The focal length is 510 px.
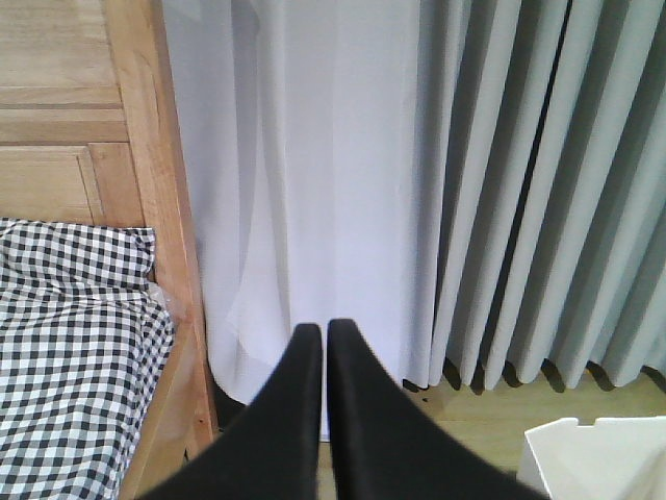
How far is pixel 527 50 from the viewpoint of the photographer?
0.95 meters

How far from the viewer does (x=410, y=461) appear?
6.7 cm

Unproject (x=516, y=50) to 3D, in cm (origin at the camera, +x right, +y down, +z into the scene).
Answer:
(35.8, -32.9, 96.5)

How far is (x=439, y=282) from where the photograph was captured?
3.873 ft

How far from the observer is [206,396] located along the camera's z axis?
1060 mm

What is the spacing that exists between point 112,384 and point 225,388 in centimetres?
39.3

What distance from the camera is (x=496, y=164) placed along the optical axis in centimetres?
107.7

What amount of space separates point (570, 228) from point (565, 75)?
34.4cm

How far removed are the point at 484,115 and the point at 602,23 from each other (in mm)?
258

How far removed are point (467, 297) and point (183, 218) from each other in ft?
2.33

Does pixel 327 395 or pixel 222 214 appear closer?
pixel 327 395

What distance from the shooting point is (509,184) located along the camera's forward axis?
1050 mm

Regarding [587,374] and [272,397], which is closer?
[272,397]

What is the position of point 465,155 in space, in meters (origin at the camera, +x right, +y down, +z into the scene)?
(0.279, -0.142, 1.016)

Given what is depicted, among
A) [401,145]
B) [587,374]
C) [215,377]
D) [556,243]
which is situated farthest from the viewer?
[587,374]

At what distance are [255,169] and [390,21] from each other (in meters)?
0.34

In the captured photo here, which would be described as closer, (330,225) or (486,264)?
(330,225)

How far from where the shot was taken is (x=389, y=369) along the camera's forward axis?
1086 mm

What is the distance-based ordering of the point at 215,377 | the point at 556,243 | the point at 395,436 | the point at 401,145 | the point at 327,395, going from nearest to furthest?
the point at 395,436, the point at 327,395, the point at 401,145, the point at 215,377, the point at 556,243

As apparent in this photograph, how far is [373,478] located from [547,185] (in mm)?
1083

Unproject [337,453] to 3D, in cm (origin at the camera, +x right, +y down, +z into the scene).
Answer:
(0.3, 4.2, 9.6)

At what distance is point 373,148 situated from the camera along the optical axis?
91.0cm

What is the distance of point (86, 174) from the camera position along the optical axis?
2.708 feet
